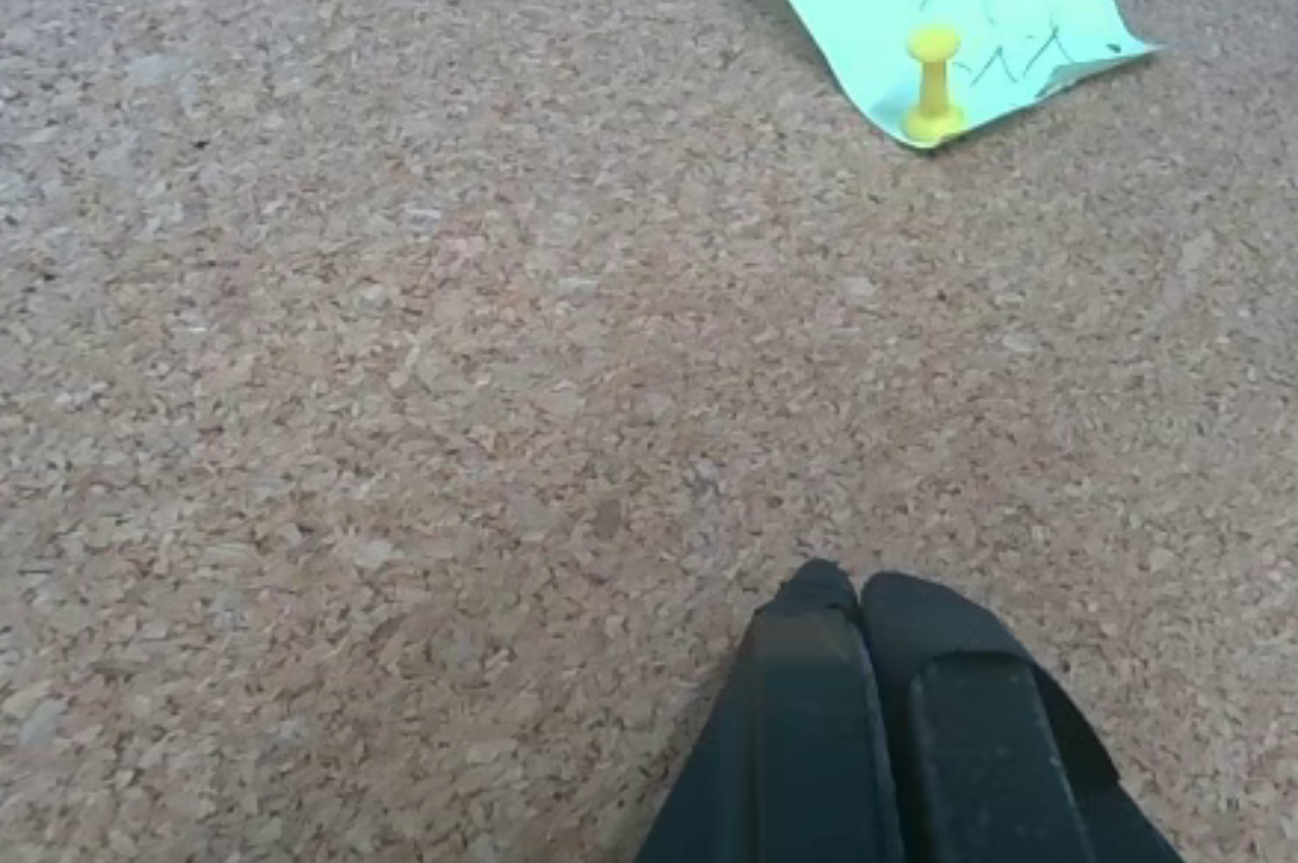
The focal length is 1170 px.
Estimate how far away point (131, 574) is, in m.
0.099
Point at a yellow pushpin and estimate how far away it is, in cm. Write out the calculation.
Pixel: (932, 116)
Edge pixels: (934, 28), (934, 143)
Size in pixels = 143 - 28 = 115 px
True size ≈ 1.4 cm
Depth = focal length × true size / size in pixels = 1170 × 1.4 / 115 = 14.2 cm
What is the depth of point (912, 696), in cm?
7.7
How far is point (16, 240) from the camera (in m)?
0.118
